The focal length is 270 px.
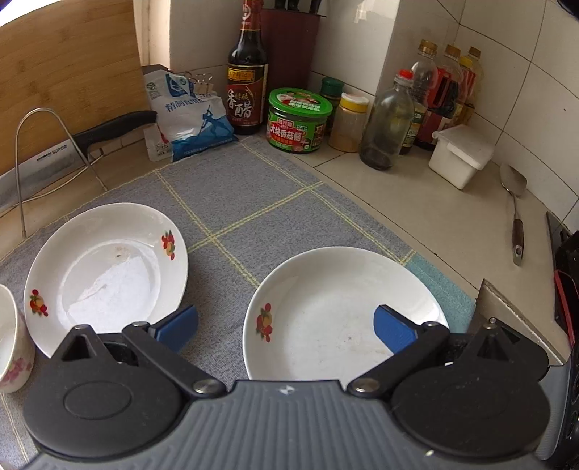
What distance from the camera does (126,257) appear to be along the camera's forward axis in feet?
0.79

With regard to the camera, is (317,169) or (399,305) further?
(317,169)

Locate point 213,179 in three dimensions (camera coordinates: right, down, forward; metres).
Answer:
(-0.102, -0.076, 0.351)

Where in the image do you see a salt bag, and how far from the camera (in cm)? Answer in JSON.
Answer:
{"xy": [188, 116], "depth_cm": 35.9}

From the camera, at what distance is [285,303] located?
228mm

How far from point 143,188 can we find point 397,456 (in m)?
0.38

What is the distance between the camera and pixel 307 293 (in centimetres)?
24.2

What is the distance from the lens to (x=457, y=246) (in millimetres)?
335

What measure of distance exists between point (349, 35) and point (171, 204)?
1.355ft

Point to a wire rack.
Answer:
(18, 162)

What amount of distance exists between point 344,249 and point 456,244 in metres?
0.20

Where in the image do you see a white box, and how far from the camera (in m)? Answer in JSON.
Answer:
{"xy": [460, 154], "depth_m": 0.400}

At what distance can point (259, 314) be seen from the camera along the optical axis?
204 mm

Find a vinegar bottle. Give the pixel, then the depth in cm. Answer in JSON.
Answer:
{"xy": [247, 80], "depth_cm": 37.4}

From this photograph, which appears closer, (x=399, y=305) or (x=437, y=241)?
(x=399, y=305)

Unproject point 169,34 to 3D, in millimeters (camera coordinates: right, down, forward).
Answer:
(-196, -334, 322)

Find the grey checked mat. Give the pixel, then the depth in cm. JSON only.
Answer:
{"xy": [246, 203], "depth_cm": 32.7}

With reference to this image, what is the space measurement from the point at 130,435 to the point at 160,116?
41.3cm

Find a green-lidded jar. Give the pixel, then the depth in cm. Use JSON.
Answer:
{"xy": [299, 121], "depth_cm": 38.4}

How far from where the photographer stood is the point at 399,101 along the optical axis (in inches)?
13.76

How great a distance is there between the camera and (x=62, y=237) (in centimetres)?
21.6

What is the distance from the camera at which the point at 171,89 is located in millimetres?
350

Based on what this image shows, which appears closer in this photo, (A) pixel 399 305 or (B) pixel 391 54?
(A) pixel 399 305
